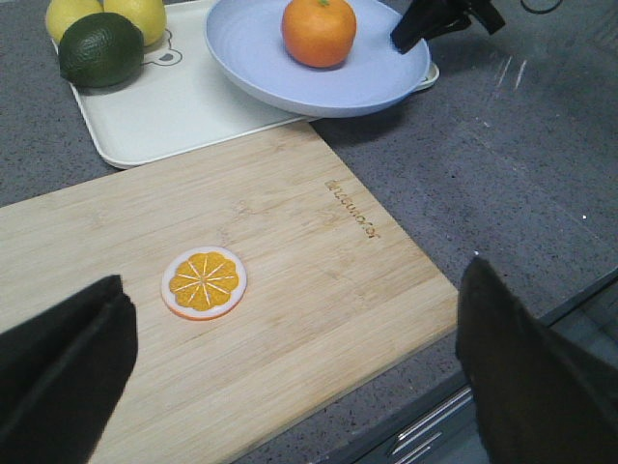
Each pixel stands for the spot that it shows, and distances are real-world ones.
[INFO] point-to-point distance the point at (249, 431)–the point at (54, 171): 27.6 cm
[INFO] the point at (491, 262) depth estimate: 37.0 cm
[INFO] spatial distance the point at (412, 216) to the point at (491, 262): 7.1 cm
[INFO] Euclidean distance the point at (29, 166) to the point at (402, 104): 35.6 cm
